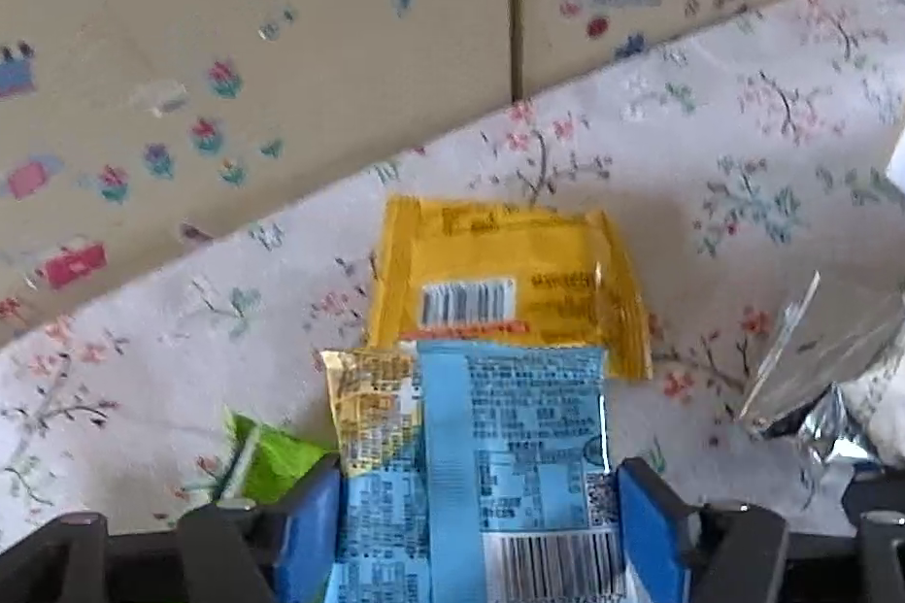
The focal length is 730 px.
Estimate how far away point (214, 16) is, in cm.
20.2
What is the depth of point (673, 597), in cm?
9.8
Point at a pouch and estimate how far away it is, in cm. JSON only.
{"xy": [863, 386], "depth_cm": 15.9}
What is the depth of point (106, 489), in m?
0.19
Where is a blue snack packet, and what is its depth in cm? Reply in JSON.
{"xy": [370, 401], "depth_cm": 14.5}
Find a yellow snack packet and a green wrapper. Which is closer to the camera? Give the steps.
Yellow snack packet: pixel (509, 294), depth ≈ 21.0 cm
Green wrapper: pixel (271, 459), depth ≈ 17.9 cm
Compare the depths: 17.9 < 21.0
Closer: green wrapper
